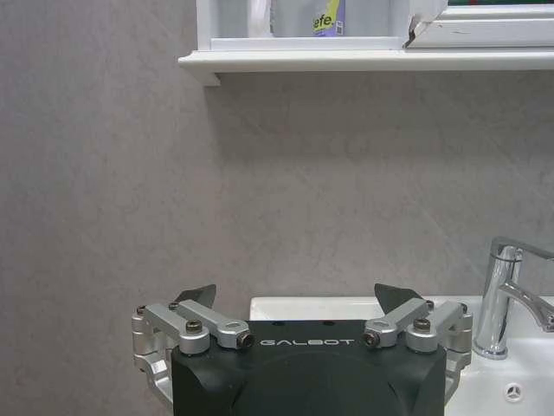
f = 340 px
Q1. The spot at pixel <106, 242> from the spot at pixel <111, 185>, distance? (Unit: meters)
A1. 0.104

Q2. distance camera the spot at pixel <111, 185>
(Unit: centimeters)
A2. 59.0

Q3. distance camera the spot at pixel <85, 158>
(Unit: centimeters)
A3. 58.4

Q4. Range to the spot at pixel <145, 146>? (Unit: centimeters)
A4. 57.7

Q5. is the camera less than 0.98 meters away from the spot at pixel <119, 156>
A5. yes

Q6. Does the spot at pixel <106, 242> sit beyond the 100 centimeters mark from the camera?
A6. no

